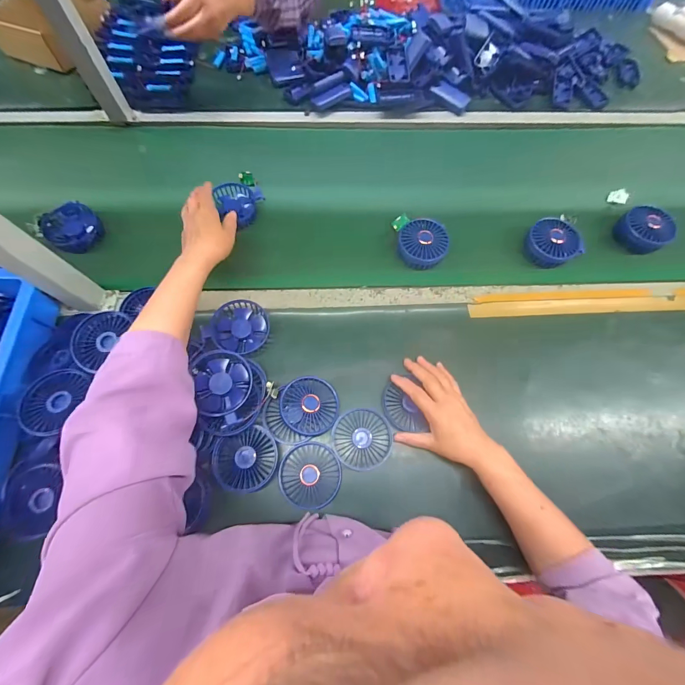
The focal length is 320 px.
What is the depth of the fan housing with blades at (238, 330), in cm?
51.2
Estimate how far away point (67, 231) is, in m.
0.57
